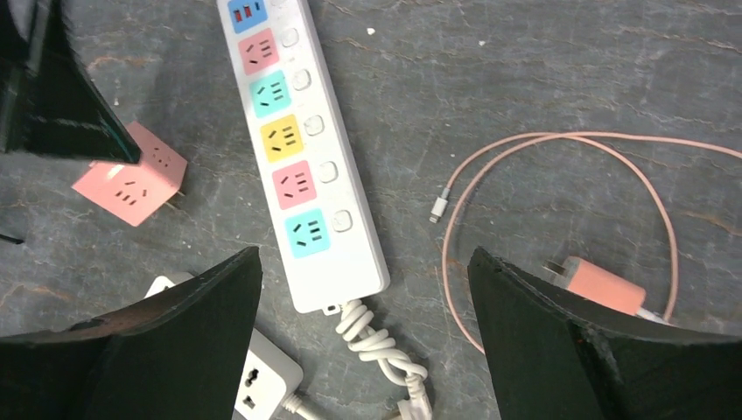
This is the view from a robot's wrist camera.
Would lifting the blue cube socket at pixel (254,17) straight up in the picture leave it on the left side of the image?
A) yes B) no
A
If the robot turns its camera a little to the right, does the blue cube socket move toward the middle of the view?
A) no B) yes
A
